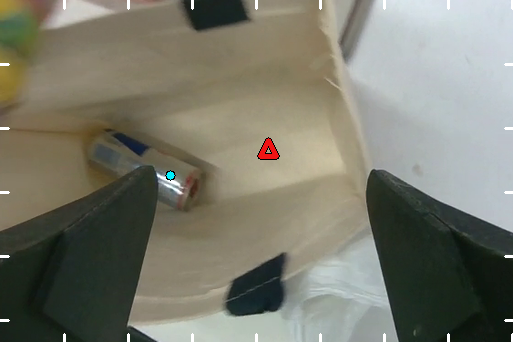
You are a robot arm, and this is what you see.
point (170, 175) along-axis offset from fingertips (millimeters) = 162
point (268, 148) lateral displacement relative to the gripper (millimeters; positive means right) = +3
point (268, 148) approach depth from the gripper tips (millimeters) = 209
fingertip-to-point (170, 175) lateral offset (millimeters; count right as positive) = -106
